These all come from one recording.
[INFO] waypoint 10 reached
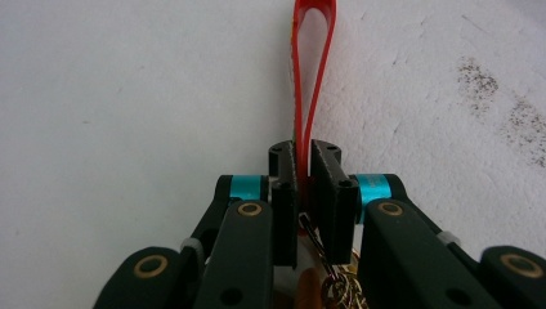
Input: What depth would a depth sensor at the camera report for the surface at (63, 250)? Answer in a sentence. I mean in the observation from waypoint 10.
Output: From the look of it, the surface at (63, 250) is 109mm from the camera.
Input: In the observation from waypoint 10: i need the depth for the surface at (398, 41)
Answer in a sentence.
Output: The range from the camera to the surface at (398, 41) is 130mm.
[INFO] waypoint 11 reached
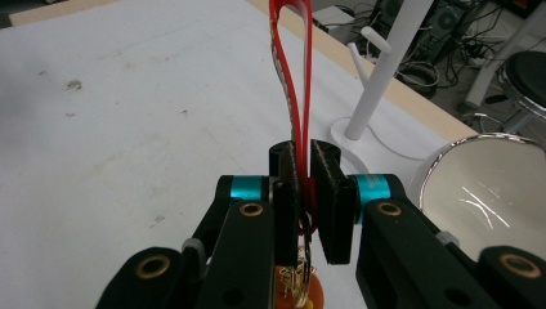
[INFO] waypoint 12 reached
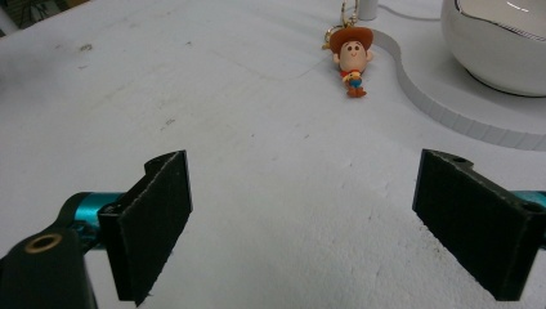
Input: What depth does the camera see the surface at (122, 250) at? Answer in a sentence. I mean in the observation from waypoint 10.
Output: The surface at (122, 250) appears at a camera distance of 108mm.
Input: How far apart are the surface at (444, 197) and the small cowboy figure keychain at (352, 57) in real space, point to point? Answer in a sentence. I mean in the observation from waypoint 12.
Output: Measured point to point, the surface at (444, 197) and the small cowboy figure keychain at (352, 57) are 193mm apart.
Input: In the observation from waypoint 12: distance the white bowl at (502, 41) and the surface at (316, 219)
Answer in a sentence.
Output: The distance from the white bowl at (502, 41) to the surface at (316, 219) is 157mm.
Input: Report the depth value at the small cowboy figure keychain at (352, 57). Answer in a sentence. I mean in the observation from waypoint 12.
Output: The distance from the camera to the small cowboy figure keychain at (352, 57) comes out to 250mm.
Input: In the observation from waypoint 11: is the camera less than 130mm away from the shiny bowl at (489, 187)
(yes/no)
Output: No
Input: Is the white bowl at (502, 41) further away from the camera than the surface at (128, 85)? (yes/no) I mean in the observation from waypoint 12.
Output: No
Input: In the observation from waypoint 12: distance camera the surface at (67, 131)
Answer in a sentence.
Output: The range from the camera to the surface at (67, 131) is 266mm.
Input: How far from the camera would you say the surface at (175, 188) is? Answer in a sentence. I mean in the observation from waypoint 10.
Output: The scene depth at the surface at (175, 188) is 114mm.
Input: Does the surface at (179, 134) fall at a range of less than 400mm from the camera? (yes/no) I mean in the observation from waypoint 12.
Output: Yes
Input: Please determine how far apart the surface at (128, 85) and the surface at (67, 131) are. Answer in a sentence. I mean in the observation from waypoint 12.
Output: The distance separating the surface at (128, 85) and the surface at (67, 131) is roughly 77mm.
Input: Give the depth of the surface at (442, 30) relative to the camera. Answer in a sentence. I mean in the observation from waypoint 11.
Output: In camera coordinates, the surface at (442, 30) has a depth of 1405mm.
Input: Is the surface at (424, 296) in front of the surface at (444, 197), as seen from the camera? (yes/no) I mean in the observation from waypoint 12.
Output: No
